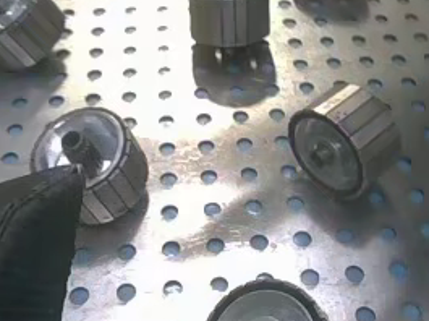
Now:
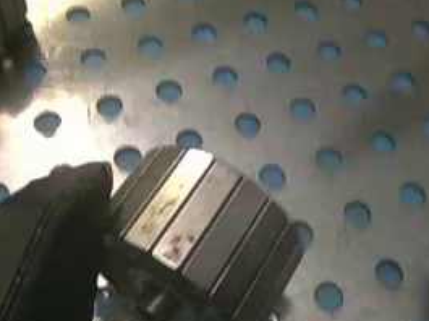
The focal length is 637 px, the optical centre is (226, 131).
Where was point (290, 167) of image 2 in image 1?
[405, 132]
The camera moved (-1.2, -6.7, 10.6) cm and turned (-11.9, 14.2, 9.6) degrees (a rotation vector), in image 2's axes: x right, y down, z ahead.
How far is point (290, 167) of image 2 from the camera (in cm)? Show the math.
Same point in image 1: (405, 132)
Lens distortion: small
With the camera's turn undone = (405, 132) rotated by (11.9, -14.2, -9.6) degrees = (232, -16)
Shift in y = -16 - 167 = -183 px
Pixels from centre = -16 - 131 = -147 px
Depth = (focal length × move down - pixels from centre × move ahead) / shift = (637 × (-6.7) - (-147) × 10.6) / (-183) = (-4267.9 - (-1558.2)) / (-183) = -2709.7 / (-183) = 14.8 cm
